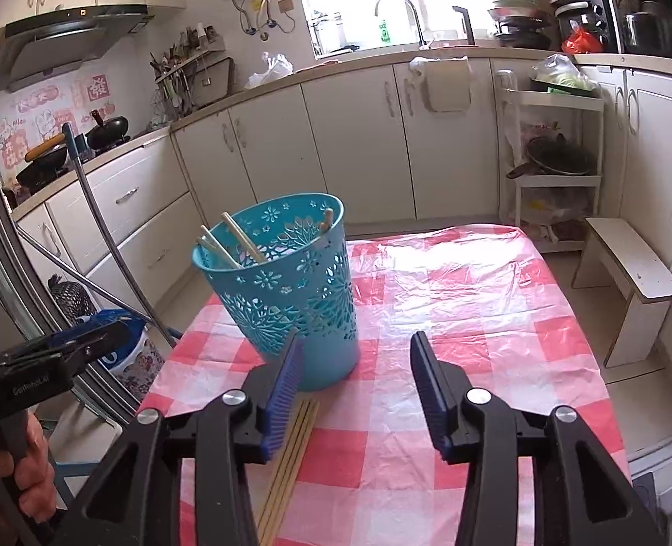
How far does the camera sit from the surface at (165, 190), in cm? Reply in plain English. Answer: The estimated depth of the surface at (165, 190) from the camera is 125.4 centimeters.
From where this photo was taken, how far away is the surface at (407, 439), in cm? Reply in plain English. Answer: From the lens, the surface at (407, 439) is about 21.3 centimeters away.
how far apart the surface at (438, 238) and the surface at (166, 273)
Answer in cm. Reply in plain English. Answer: A string stretched from the surface at (438, 238) to the surface at (166, 273) would measure 128.6 centimeters.
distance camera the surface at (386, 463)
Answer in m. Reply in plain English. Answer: From where the picture was taken, the surface at (386, 463) is about 0.200 meters away.
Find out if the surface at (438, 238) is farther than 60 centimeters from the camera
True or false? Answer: false
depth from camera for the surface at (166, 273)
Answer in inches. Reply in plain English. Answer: The estimated depth of the surface at (166, 273) from the camera is 50.1 inches.
